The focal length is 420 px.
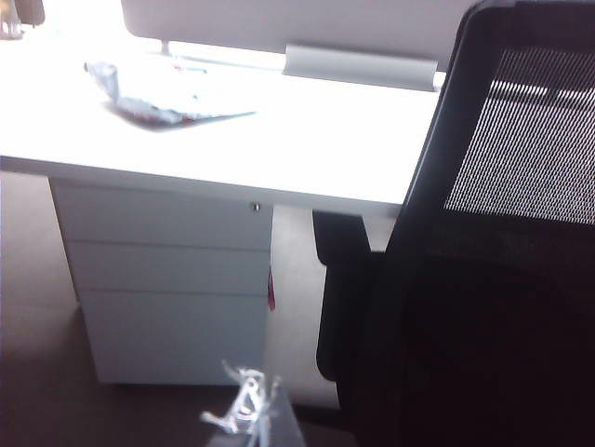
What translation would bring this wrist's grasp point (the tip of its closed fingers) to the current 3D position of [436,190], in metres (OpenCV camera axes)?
(0.140, -0.072, 0.325)

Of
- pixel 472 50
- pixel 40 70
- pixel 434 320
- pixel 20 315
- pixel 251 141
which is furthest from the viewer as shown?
pixel 20 315

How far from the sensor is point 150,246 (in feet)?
2.73

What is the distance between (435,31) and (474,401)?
2.696 ft

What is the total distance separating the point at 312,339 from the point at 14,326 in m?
0.84

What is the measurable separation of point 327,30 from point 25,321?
3.740ft

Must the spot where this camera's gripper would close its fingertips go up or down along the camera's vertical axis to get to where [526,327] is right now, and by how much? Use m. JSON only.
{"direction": "down", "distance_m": 0.090}

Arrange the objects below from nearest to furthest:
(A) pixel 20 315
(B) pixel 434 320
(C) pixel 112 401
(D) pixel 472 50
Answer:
(D) pixel 472 50 < (B) pixel 434 320 < (C) pixel 112 401 < (A) pixel 20 315

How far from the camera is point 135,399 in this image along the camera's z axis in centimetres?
102.7

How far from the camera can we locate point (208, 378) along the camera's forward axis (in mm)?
1031

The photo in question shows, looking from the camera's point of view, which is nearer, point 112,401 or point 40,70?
point 40,70

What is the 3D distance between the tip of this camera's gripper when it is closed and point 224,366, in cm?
97.9

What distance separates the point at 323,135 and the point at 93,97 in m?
0.40

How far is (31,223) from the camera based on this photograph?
160.1 centimetres

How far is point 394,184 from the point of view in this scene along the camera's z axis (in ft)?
1.79

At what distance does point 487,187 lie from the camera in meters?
0.42

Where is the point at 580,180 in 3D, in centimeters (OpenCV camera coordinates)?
(26.5, -4.3, 40.8)

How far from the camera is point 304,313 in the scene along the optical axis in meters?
1.30

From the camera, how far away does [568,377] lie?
562 millimetres

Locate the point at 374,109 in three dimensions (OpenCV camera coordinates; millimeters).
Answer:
(136, -227, 834)

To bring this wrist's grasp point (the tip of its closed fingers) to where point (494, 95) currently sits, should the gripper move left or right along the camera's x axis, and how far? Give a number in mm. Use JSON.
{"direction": "right", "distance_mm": 167}

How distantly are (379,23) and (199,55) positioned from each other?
0.45 metres

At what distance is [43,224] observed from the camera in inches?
63.06

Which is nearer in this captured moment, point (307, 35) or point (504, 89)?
point (504, 89)

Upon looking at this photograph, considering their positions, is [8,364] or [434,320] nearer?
[434,320]

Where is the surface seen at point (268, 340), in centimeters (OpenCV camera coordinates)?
(-10.5, 32.6, 119.1)

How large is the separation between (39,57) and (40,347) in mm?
737
